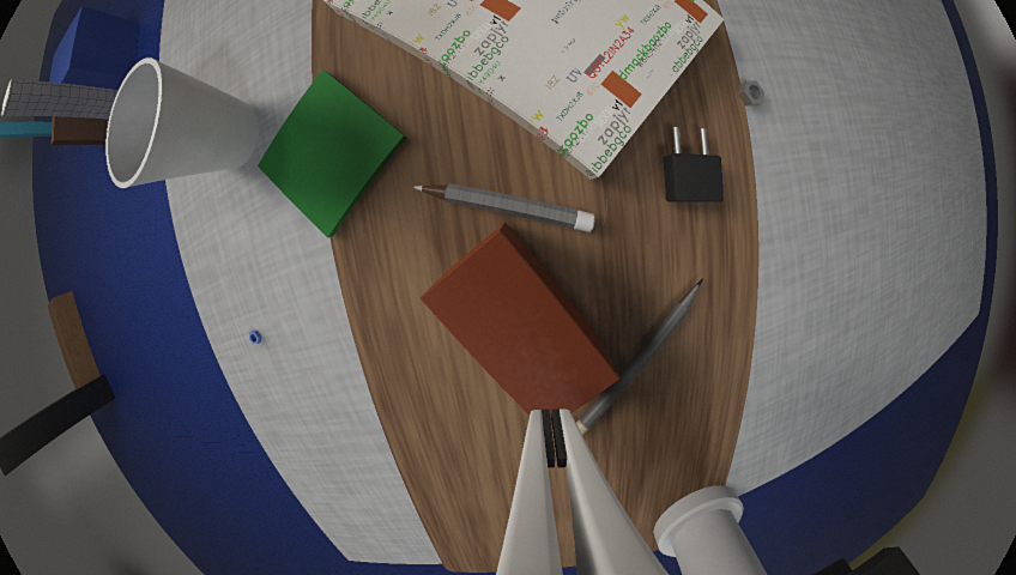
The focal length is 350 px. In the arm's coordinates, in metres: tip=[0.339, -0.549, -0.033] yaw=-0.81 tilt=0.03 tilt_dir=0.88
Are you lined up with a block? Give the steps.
Block: at (521, 326)
Spot straight below the gripper: (540, 349)
Error right in the picture ≈ -0.008 m
Error up in the picture ≈ 0.010 m
Picture right, in the arm's axes = (cos(yaw), sin(yaw)) = (cos(-0.81), sin(-0.81)) = (0.689, -0.724)
Picture up, in the arm's axes = (-sin(yaw), cos(yaw)) = (0.724, 0.689)
Move = error right * picture right + error up * picture up = -0.008 * (0.689, -0.724) + 0.010 * (0.724, 0.689) = (0.002, 0.013) m
Goal = tip + move = (0.339, -0.549) + (0.002, 0.013) = (0.341, -0.536) m
Length of the move = sqrt(0.002^2 + 0.013^2) = 0.013 m
Lined up (within 0.02 m)? 0.013 < 0.02, so yes
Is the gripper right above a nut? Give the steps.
Nut: at (755, 92)
Spot straight below the gripper: (540, 349)
Error right in the picture ≈ 0.151 m
Error up in the picture ≈ 0.147 m
Picture right, in the arm's axes = (cos(yaw), sin(yaw)) = (cos(-0.81), sin(-0.81)) = (0.689, -0.724)
Picture up, in the arm's axes = (-sin(yaw), cos(yaw)) = (0.724, 0.689)
Move = error right * picture right + error up * picture up = 0.151 * (0.689, -0.724) + 0.147 * (0.724, 0.689) = (0.210, -0.008) m
Goal = tip + move = (0.339, -0.549) + (0.210, -0.008) = (0.549, -0.557) m
Length of the move = sqrt(0.210^2 + (-0.008)^2) = 0.210 m
Lined up (within 0.02 m)? 0.210 >= 0.02, so no
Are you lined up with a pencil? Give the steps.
Pencil: at (512, 205)
Spot straight below the gripper: (540, 349)
Error right in the picture ≈ -0.013 m
Error up in the picture ≈ 0.061 m
Picture right, in the arm's axes = (cos(yaw), sin(yaw)) = (cos(-0.81), sin(-0.81)) = (0.689, -0.724)
Picture up, in the arm's axes = (-sin(yaw), cos(yaw)) = (0.724, 0.689)
Move = error right * picture right + error up * picture up = -0.013 * (0.689, -0.724) + 0.061 * (0.724, 0.689) = (0.035, 0.051) m
Goal = tip + move = (0.339, -0.549) + (0.035, 0.051) = (0.374, -0.498) m
Length of the move = sqrt(0.035^2 + 0.051^2) = 0.062 m
Lined up (within 0.02 m)? 0.062 >= 0.02, so no
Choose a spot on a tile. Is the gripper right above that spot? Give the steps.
Tile: at (330, 152)
Spot straight below the gripper: (540, 349)
Error right in the picture ≈ -0.123 m
Error up in the picture ≈ 0.099 m
Picture right, in the arm's axes = (cos(yaw), sin(yaw)) = (cos(-0.81), sin(-0.81)) = (0.689, -0.724)
Picture up, in the arm's axes = (-sin(yaw), cos(yaw)) = (0.724, 0.689)
Move = error right * picture right + error up * picture up = -0.123 * (0.689, -0.724) + 0.099 * (0.724, 0.689) = (-0.013, 0.157) m
Goal = tip + move = (0.339, -0.549) + (-0.013, 0.157) = (0.326, -0.392) m
Length of the move = sqrt((-0.013)^2 + 0.157^2) = 0.158 m
Lined up (within 0.02 m)? 0.158 >= 0.02, so no
